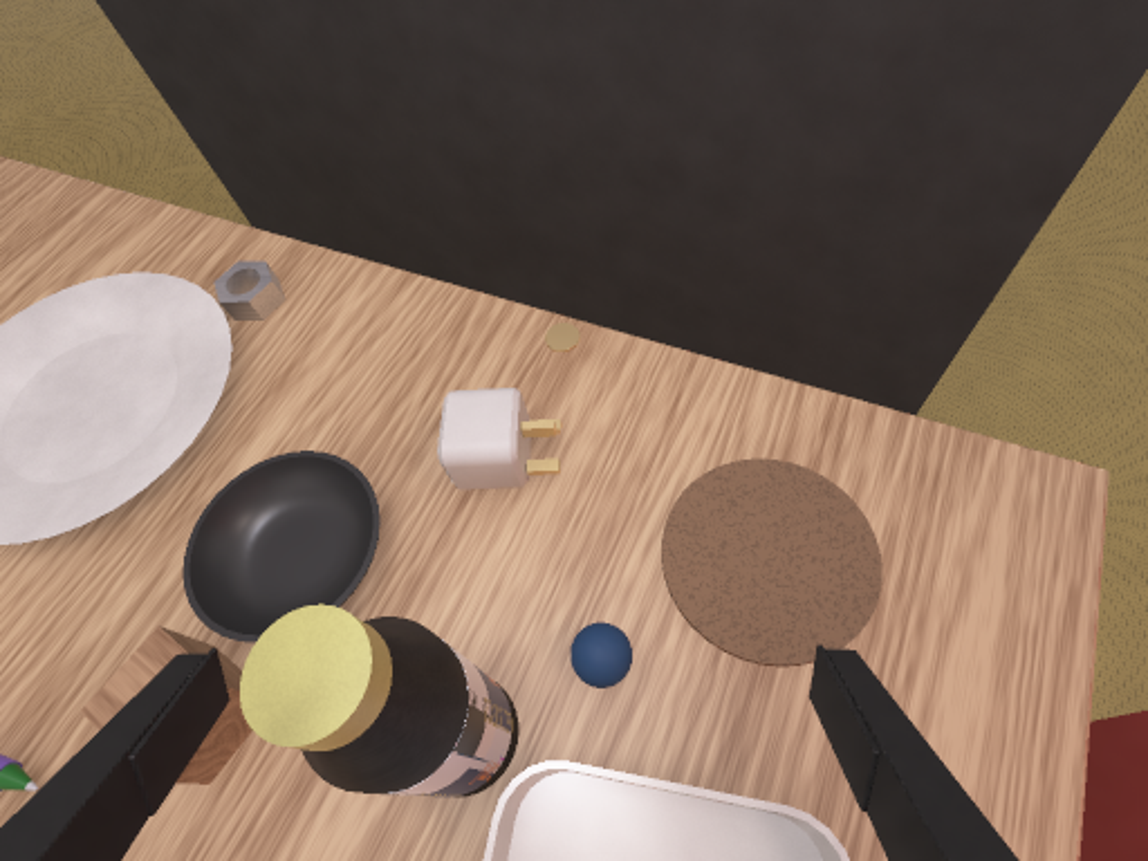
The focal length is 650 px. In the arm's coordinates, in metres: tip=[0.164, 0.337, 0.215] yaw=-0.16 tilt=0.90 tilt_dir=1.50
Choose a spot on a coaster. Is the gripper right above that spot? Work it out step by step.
Coaster: pixel (770, 561)
Where the gripper would land, going straight down: (593, 746)
Error right in the image ≈ 0.079 m
Error up in the image ≈ 0.070 m
Image right, in the arm's axes = (cos(yaw), sin(yaw)) = (cos(-0.16), sin(-0.16)) = (0.987, -0.159)
Image up, in the arm's axes = (-sin(yaw), cos(yaw)) = (0.159, 0.987)
Move = error right × image right + error up × image up = 0.079 × (0.987, -0.159) + 0.070 × (0.159, 0.987) = (0.089, 0.057) m
New position = tip + move = (0.164, 0.337) + (0.089, 0.057) = (0.253, 0.394) m
Length of the move = √(0.089² + 0.057²) = 0.106 m
Lined up (within 0.02 m)? 0.106 ≥ 0.02, so no
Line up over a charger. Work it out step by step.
Charger: pixel (492, 440)
Where the gripper would land, going straight down: (593, 746)
Error right in the image ≈ -0.040 m
Error up in the image ≈ 0.119 m
Image right, in the arm's axes = (cos(yaw), sin(yaw)) = (cos(-0.16), sin(-0.16)) = (0.987, -0.159)
Image up, in the arm's axes = (-sin(yaw), cos(yaw)) = (0.159, 0.987)
Move = error right × image right + error up × image up = -0.040 × (0.987, -0.159) + 0.119 × (0.159, 0.987) = (-0.021, 0.124) m
New position = tip + move = (0.164, 0.337) + (-0.021, 0.124) = (0.143, 0.461) m
Length of the move = √((-0.021)² + 0.124²) = 0.126 m
Lined up already (within 0.02 m)? 0.126 ≥ 0.02, so no
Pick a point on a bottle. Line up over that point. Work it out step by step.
Bottle: pixel (377, 705)
Where the gripper would land, going straight down: (593, 746)
Error right in the image ≈ -0.038 m
Error up in the image ≈ 0.000 m
Image right, in the arm's axes = (cos(yaw), sin(yaw)) = (cos(-0.16), sin(-0.16)) = (0.987, -0.159)
Image up, in the arm's axes = (-sin(yaw), cos(yaw)) = (0.159, 0.987)
Move = error right × image right + error up × image up = -0.038 × (0.987, -0.159) + 0.000 × (0.159, 0.987) = (-0.038, 0.006) m
New position = tip + move = (0.164, 0.337) + (-0.038, 0.006) = (0.126, 0.343) m
Length of the move = √((-0.038)² + 0.006²) = 0.038 m
Lined up already (within 0.02 m)? 0.038 ≥ 0.02, so no
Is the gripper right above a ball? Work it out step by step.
Ball: pixel (602, 655)
Where the gripper would land, going straight down: (593, 746)
Error right in the image ≈ 0.006 m
Error up in the image ≈ 0.029 m
Image right, in the arm's axes = (cos(yaw), sin(yaw)) = (cos(-0.16), sin(-0.16)) = (0.987, -0.159)
Image up, in the arm's axes = (-sin(yaw), cos(yaw)) = (0.159, 0.987)
Move = error right × image right + error up × image up = 0.006 × (0.987, -0.159) + 0.029 × (0.159, 0.987) = (0.011, 0.028) m
New position = tip + move = (0.164, 0.337) + (0.011, 0.028) = (0.175, 0.365) m
Length of the move = √(0.011² + 0.028²) = 0.030 m
Lined up (within 0.02 m)? 0.030 ≥ 0.02, so no
